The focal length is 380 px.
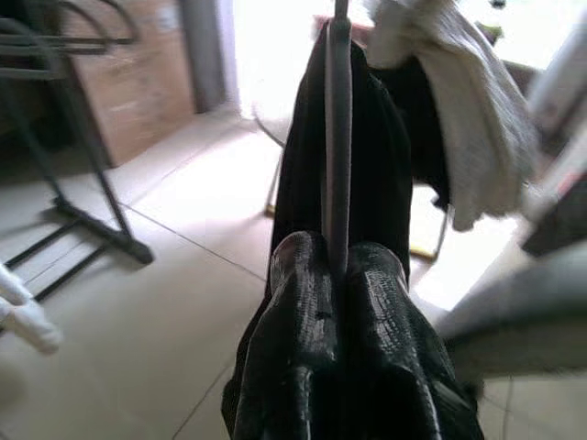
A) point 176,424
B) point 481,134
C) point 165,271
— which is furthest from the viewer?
point 165,271

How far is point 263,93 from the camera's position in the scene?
2.462 ft

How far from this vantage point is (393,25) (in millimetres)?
554

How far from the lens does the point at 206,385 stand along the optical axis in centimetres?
76.0

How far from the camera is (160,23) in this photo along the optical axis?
107.5cm

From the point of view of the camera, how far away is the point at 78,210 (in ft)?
3.165

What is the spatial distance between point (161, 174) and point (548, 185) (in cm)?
124.2

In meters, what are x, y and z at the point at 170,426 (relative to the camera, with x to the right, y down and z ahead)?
(-0.241, 0.399, 0.716)

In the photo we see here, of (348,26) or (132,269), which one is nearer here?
(348,26)

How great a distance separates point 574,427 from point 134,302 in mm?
1001

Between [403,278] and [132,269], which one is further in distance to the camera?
[132,269]

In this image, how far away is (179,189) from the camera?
1105 mm

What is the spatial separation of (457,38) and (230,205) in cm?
70.7

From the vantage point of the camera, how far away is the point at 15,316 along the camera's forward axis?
64.3 centimetres

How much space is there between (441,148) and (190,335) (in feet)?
2.087

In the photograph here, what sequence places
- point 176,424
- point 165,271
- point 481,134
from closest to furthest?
point 481,134, point 176,424, point 165,271

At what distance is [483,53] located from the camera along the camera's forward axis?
596 mm

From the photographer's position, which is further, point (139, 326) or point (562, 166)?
point (562, 166)

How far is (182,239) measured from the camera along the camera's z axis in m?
0.975

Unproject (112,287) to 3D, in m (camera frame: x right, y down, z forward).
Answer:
(-0.432, 0.156, 0.875)

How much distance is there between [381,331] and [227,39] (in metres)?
1.459

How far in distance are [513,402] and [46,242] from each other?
117.2cm

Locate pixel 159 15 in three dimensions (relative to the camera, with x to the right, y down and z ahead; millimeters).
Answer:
(-391, -602, 1063)
